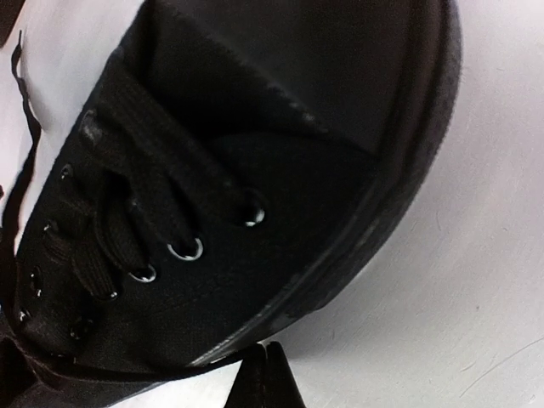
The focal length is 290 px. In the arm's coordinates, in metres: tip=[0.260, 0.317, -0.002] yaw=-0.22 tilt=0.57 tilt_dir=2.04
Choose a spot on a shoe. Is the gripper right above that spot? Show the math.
Shoe: pixel (252, 144)
Going straight down, the gripper lands at: (274, 348)
Error right in the picture ≈ 0.014 m (as if seen from straight overhead; perspective puts the point's pixel left of the landing spot)
Error up in the picture ≈ 0.062 m
Picture right, in the arm's axes = (cos(yaw), sin(yaw)) = (cos(-0.22), sin(-0.22)) = (0.976, -0.218)
Picture up, in the arm's axes = (-sin(yaw), cos(yaw)) = (0.218, 0.976)
Move = error right × picture right + error up × picture up = 0.014 × (0.976, -0.218) + 0.062 × (0.218, 0.976) = (0.027, 0.057) m
Target = tip + move = (0.260, 0.317) + (0.027, 0.057) = (0.287, 0.374) m
Length of the move = √(0.027² + 0.057²) = 0.063 m
Lined up (within 0.02 m)? 0.063 ≥ 0.02, so no
